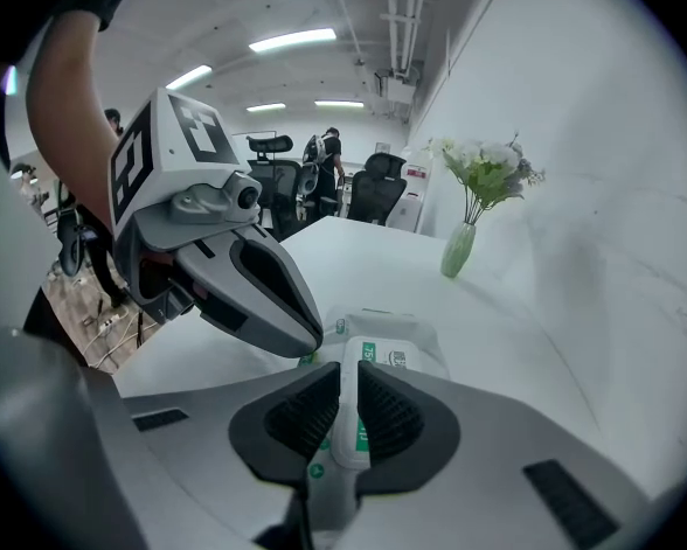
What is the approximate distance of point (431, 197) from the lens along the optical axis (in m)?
1.51

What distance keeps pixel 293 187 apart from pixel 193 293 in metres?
1.48

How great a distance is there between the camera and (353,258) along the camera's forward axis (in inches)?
16.36

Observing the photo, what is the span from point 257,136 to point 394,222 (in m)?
3.33

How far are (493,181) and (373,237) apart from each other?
0.39 m

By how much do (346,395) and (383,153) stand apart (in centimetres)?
152.6

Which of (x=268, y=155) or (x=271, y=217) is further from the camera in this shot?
(x=271, y=217)

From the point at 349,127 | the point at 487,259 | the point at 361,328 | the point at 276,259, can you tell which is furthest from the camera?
the point at 349,127

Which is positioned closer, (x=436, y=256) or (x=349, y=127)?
(x=436, y=256)

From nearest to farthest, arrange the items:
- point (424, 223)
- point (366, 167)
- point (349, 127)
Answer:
point (366, 167), point (424, 223), point (349, 127)

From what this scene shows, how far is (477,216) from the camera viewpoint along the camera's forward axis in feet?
1.07

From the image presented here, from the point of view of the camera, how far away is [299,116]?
13.029 ft

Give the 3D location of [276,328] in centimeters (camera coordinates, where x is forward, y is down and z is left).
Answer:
(9.8, 3.2, 4.0)

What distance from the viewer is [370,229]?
676mm

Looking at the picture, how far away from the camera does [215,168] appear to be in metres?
0.09

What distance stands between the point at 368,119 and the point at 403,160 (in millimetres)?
4444

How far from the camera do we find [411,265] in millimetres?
426

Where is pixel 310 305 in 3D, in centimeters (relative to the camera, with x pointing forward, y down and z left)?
(13.7, 2.4, 2.6)

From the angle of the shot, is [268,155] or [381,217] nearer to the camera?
[268,155]

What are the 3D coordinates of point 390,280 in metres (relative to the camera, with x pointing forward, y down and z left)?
(0.346, 0.012, -0.095)

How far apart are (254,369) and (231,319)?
0.10 metres

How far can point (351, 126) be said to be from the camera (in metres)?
4.17

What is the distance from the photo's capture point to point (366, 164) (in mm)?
1242
